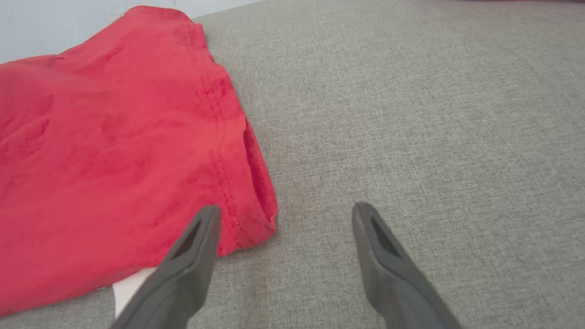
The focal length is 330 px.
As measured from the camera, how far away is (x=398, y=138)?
172 mm

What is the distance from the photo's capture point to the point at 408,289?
2.83 inches

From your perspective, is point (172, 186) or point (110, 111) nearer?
point (172, 186)

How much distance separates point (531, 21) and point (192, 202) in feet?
0.851

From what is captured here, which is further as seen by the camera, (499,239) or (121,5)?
(121,5)

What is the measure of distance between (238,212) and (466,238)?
9.5 centimetres

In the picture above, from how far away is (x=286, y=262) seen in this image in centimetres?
13.7

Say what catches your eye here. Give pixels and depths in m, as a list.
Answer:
- red hem [226,159]: 0.158 m

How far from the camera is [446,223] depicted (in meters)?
0.135

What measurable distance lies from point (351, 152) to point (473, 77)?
0.093 m

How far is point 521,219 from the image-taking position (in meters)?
0.130

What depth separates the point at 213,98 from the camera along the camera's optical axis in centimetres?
21.5

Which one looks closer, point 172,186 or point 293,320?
point 293,320

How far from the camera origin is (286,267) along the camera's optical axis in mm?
135

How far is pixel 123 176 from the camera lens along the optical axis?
188mm

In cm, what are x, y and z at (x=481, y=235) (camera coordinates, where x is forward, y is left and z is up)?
(12.9, -7.6, -2.8)

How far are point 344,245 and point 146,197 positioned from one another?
0.104 meters

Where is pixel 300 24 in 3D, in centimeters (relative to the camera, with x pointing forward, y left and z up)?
(30.3, -0.8, 12.1)
